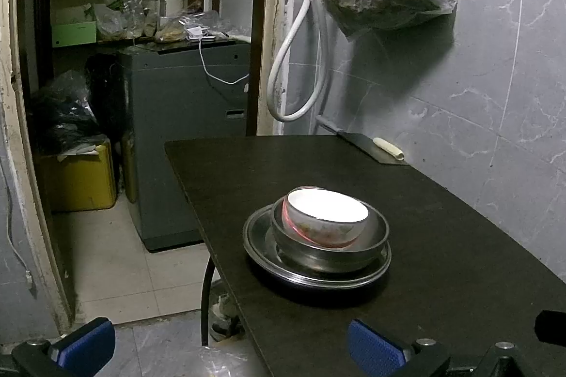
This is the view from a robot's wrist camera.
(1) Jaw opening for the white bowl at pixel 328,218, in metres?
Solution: Approx. 0.084 metres.
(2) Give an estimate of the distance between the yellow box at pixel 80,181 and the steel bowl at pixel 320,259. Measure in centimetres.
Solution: Approx. 169.0 centimetres.
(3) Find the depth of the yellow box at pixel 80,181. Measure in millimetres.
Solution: Approx. 1757 millimetres.
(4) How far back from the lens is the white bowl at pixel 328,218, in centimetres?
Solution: Approx. 33.7 centimetres.
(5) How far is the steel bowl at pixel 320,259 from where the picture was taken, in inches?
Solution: Approx. 13.3 inches.
